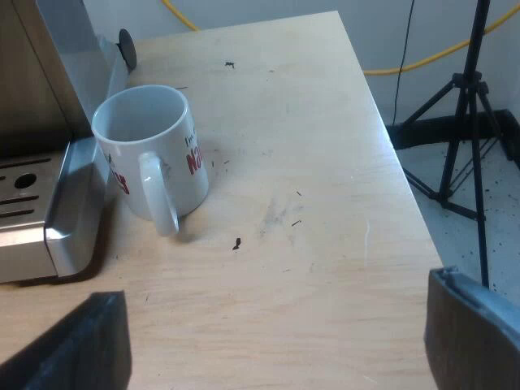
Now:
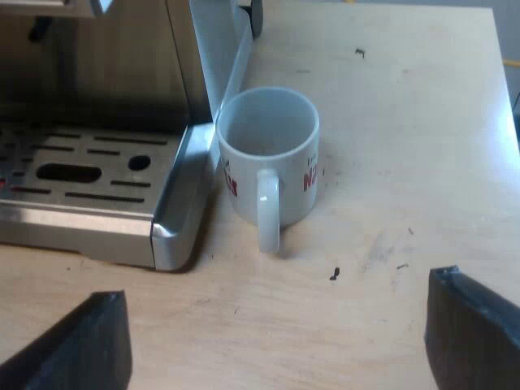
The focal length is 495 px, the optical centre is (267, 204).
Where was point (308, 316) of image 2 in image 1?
[217, 284]
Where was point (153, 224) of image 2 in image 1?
[46, 229]
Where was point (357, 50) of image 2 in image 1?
[226, 63]
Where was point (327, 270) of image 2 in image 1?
[229, 243]
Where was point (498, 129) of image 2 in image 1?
[358, 99]
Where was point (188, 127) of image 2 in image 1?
[70, 143]
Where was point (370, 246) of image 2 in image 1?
[265, 213]
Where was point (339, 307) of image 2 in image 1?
[245, 270]
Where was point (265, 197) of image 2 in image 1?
[149, 177]
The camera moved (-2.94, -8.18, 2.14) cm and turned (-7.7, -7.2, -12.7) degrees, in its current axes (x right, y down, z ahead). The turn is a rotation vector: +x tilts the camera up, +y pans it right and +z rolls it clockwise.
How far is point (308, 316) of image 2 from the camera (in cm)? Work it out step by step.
Same point in image 1: (217, 284)
Lens distortion: small
Without the rotation = (217, 284) rotated by (7.7, 7.2, 12.7) degrees = (270, 211)
Disparity in y = 211 - 316 = -105 px
Pixels from centre = 211 - 204 = 7 px
Depth = (focal length · move down - pixels from centre · move ahead) / disparity = (495 · (-8.18) - 7 · 2.14) / (-105) = (-4049.1 - 14.98) / (-105) = -4064.08 / (-105) = 38.7 cm
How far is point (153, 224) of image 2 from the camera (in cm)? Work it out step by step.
Same point in image 1: (46, 229)
Lens distortion: small
Without the rotation = (46, 229) rotated by (7.7, 7.2, 12.7) degrees = (122, 122)
Disparity in y = 122 - 224 = -102 px
Pixels from centre = 122 - 204 = -82 px
Depth = (focal length · move down - pixels from centre · move ahead) / disparity = (495 · (-8.18) - (-82) · 2.14) / (-102) = (-4049.1 - (-175.48)) / (-102) = -3873.62 / (-102) = 38.0 cm
